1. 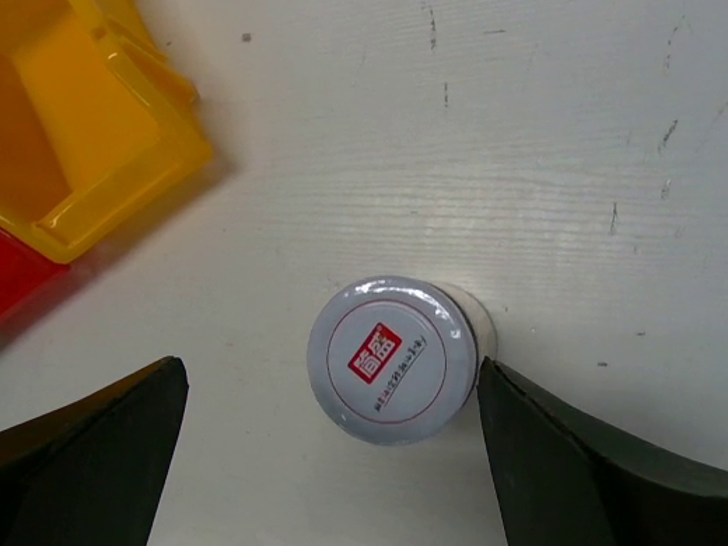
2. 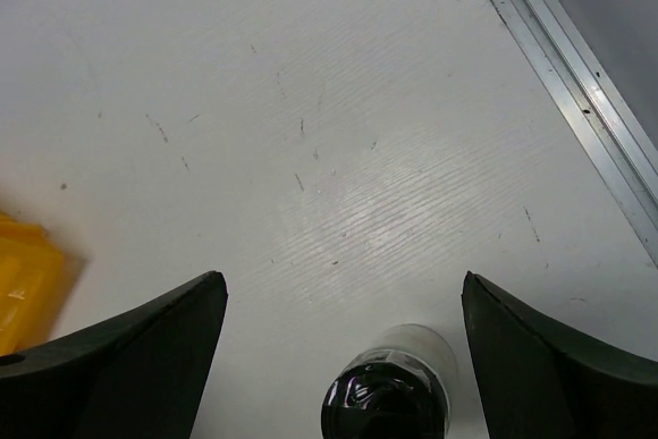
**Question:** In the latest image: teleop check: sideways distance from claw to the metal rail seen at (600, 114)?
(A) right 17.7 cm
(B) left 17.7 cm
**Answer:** (A)

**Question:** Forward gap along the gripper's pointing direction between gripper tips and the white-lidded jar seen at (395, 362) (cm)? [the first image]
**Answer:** 2.7 cm.

